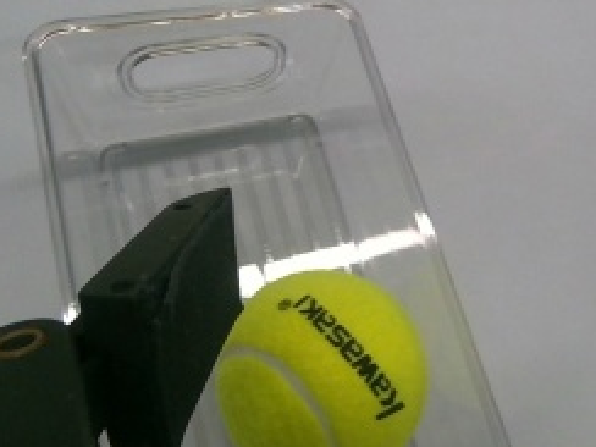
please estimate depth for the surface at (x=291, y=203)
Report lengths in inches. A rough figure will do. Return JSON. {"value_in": 9}
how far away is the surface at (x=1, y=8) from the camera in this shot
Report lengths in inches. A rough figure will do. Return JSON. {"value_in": 10}
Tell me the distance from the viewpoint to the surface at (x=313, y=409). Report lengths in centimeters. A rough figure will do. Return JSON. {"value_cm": 14}
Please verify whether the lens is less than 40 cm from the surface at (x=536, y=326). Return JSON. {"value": true}
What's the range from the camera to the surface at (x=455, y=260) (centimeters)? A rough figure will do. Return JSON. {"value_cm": 23}
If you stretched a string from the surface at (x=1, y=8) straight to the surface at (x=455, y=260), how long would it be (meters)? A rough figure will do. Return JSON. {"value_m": 0.23}
